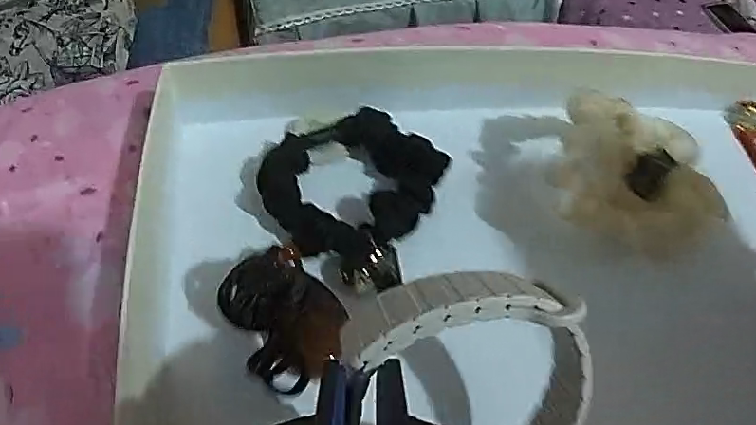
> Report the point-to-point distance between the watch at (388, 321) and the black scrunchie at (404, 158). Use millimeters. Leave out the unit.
89
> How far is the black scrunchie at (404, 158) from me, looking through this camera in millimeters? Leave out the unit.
210
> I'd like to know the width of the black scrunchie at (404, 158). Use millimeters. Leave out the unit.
59
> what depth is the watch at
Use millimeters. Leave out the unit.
136
